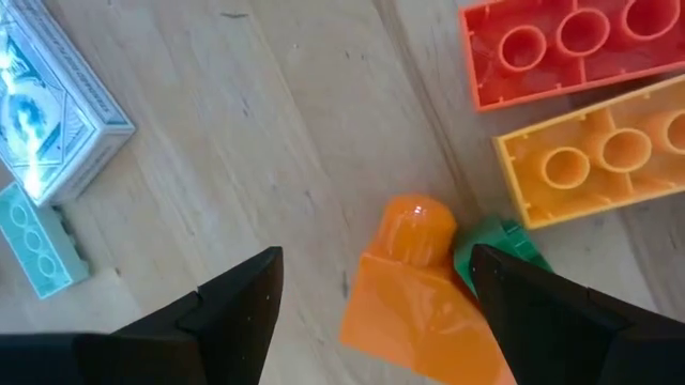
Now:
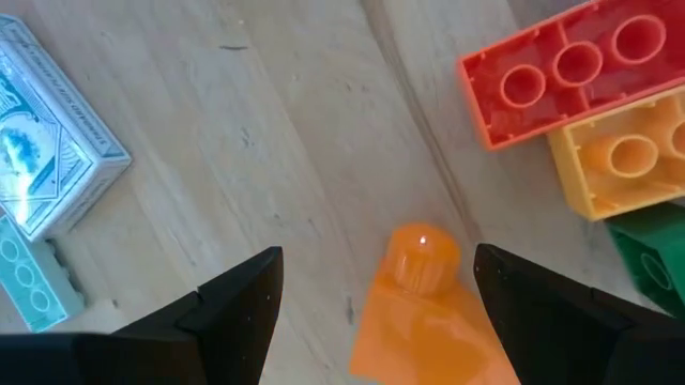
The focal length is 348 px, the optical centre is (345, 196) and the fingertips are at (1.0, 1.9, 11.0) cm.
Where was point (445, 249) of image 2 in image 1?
[439, 220]
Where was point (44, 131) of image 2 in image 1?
[50, 96]
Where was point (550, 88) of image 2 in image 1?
[550, 54]
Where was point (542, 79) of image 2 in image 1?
[542, 43]
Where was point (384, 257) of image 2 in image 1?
[379, 228]
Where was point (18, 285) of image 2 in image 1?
[27, 250]
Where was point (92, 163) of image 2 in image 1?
[95, 129]
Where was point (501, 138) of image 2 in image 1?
[491, 100]
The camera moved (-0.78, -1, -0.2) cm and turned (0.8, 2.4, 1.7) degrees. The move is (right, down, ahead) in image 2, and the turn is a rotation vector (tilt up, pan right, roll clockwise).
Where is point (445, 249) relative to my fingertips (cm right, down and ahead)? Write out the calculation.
Match in image 1: (439, 220)
Lens distortion: small
With the camera's turn undone = (439, 220) rotated by (-0.8, -2.4, -1.7) degrees = (424, 222)
Parallax in y = 222 - 249 = -27 px
Pixels from centre = 222 - 196 = 26 px
Depth = (focal length · move down - pixels from centre · move ahead) / parallax = (348 · (-1) - 26 · (-0.2)) / (-27) = (-348 - (-5.2)) / (-27) = -342.8 / (-27) = 12.7 cm
Right of the camera = (x - centre x) · depth / focal length = (445 - 345) · 12.7 / 348 = 3.6 cm
Down from the camera = (y - centre y) · depth / focal length = (249 - 196) · 12.7 / 348 = 1.9 cm
Offset = (right, down, depth) - fingertips = (3.6, 1.9, 12.7) - (1.0, 1.9, 11.0) = (2.6, 0.0, 1.7) cm
Between the fingers? no
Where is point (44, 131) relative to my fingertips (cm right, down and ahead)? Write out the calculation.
Match in image 1: (50, 96)
Lens distortion: small
With the camera's turn undone = (50, 96) rotated by (-0.8, -2.4, -1.7) degrees = (22, 107)
Parallax in y = 107 - 131 = -24 px
Pixels from centre = 107 - 196 = -89 px
Depth = (focal length · move down - pixels from centre · move ahead) / parallax = (348 · (-1) - (-89) · (-0.2)) / (-24) = (-348 - 17.8) / (-24) = -365.8 / (-24) = 15.2 cm
Right of the camera ≈ -13.3 cm
Down from the camera ≈ -2.9 cm
Offset = (right, down, depth) - fingertips = (-13.3, -2.9, 15.2) - (1.0, 1.9, 11.0) = (-14.3, -4.8, 4.2) cm
Between the fingers? no
